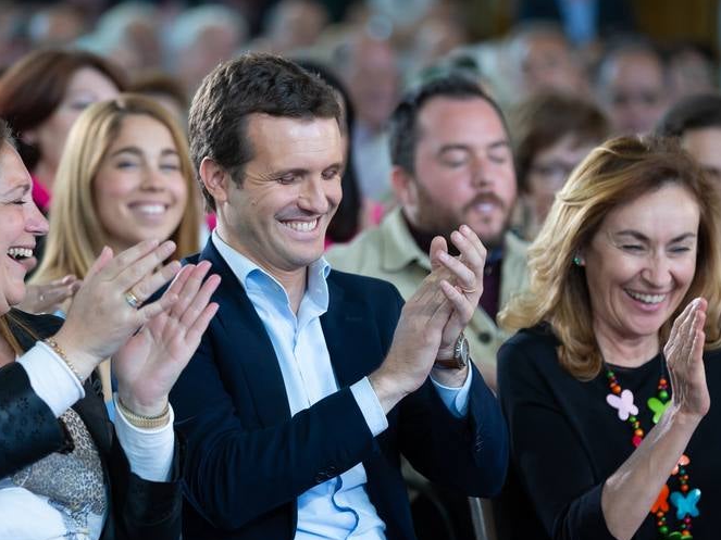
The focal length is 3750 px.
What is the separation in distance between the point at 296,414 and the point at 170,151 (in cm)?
264

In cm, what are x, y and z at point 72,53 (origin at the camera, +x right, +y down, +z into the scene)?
(-78, -58, 1011)

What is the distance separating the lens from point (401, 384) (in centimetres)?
620

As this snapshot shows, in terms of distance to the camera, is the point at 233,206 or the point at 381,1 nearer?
the point at 233,206

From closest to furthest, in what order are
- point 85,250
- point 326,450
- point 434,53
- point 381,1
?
point 326,450 → point 85,250 → point 434,53 → point 381,1

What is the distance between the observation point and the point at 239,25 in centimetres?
1924

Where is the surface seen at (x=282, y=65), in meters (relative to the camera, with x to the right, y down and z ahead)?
(-0.14, -0.37, 6.77)

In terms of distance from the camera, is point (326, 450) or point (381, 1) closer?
point (326, 450)

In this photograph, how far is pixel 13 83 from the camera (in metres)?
9.96

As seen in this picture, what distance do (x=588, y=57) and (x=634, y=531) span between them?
12.2 metres

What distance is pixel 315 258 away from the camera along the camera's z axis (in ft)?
21.9

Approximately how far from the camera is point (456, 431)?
660 cm

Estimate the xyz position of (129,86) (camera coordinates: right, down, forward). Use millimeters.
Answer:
(-668, -532, 10873)

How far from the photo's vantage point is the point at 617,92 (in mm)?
15384

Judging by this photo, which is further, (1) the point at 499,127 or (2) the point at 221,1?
(2) the point at 221,1

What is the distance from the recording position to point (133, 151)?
8.83 metres

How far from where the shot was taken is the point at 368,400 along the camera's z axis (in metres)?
6.15

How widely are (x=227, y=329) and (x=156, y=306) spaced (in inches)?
29.3

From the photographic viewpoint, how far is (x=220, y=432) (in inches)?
251

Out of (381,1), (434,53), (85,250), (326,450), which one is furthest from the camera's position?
(381,1)

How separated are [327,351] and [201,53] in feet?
34.5

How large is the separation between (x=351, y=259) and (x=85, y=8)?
12598 mm

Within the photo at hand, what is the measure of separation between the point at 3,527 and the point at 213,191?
1.22m
